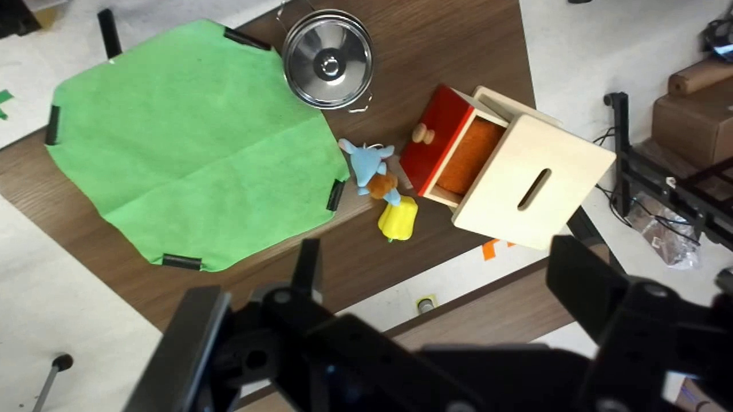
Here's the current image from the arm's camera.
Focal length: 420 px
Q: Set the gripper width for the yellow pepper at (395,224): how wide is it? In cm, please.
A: 4.5 centimetres.
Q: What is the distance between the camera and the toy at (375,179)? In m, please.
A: 0.535 metres.
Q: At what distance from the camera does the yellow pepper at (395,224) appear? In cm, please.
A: 56.9 centimetres.
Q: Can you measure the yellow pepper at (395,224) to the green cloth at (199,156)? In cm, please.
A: 26.2 centimetres.
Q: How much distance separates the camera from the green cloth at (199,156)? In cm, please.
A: 50.0 centimetres.
